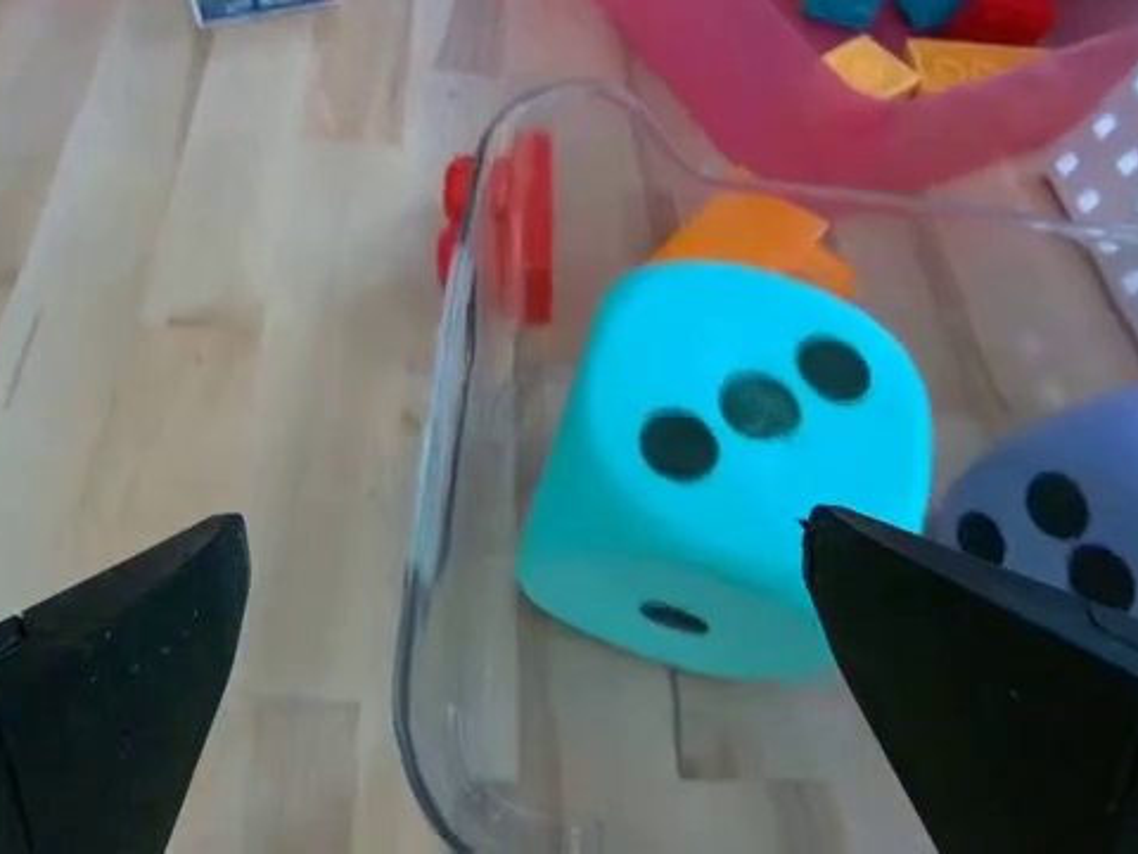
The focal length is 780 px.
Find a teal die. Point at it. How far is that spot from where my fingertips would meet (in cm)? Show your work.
Where the fingertips would meet: at (547, 556), depth ≈ 10.9 cm
Teal die: at (747, 404), depth ≈ 16.8 cm
Ahead = object depth - fingertip depth = 16.8 - 10.9 = 5.9 cm
Right of the fingertips ≈ 4.9 cm
Down from the fingertips ≈ -2.3 cm
Straight-line distance = √(ahead² + right² + down²) = √(5.9² + 4.9² + (-2.3)²) = 8.0 cm
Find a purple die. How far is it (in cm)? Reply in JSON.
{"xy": [1096, 501], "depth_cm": 17.8}
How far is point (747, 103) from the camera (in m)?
0.297
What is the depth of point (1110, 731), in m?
0.063
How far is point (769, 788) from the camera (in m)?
0.210
